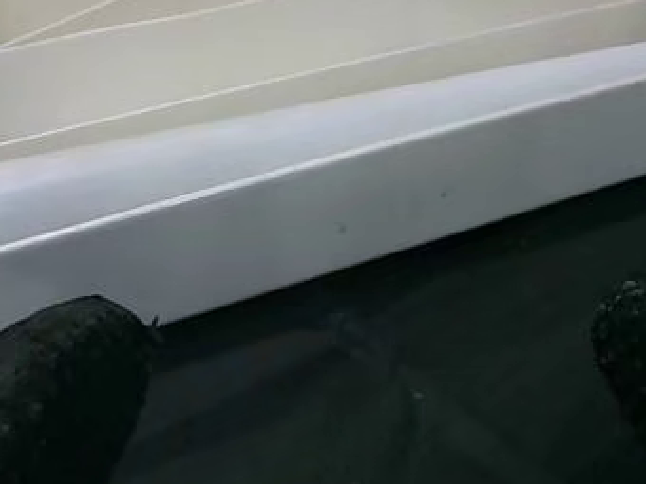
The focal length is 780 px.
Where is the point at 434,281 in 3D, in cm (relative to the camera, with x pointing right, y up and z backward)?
(3.1, -1.1, -21.6)

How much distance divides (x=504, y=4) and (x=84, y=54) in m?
0.162

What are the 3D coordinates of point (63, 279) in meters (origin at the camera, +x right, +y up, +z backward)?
(-0.057, -0.008, -0.173)

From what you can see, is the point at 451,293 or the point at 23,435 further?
the point at 451,293

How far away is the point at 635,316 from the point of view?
92 millimetres

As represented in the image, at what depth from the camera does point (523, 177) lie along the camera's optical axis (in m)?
0.215

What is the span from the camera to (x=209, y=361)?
19.3cm

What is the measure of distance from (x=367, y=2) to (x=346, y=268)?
0.435ft

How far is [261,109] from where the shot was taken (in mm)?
229

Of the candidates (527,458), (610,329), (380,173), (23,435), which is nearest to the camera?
(23,435)

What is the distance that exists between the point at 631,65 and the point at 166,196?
0.141m

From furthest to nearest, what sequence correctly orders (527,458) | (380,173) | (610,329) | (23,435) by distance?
(380,173) > (527,458) > (610,329) > (23,435)

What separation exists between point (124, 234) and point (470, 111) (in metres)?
0.097

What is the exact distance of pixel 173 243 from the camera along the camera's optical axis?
0.594 feet

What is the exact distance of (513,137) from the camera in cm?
20.7

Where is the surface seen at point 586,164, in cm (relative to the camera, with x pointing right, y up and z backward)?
(7.5, 2.2, -22.3)

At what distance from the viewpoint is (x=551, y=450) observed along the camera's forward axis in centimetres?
16.7

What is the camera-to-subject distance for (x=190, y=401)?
0.183 metres

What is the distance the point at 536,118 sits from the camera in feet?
0.678

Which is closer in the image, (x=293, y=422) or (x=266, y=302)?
(x=293, y=422)

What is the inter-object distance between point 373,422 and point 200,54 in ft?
0.532

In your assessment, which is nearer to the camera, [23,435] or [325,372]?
[23,435]

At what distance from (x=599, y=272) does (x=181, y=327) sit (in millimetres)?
115
